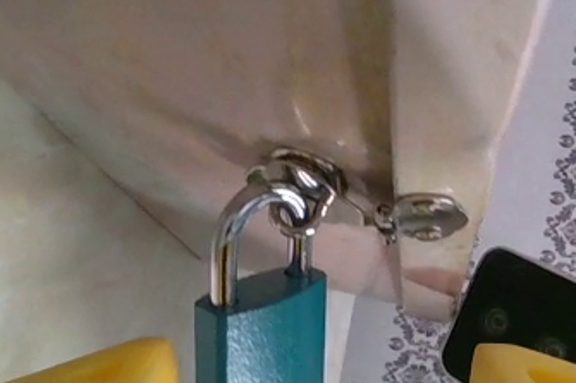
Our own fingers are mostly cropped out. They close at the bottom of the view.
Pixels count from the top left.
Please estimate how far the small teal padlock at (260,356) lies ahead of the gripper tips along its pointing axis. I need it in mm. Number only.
12
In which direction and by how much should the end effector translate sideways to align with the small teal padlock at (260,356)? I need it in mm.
left 10
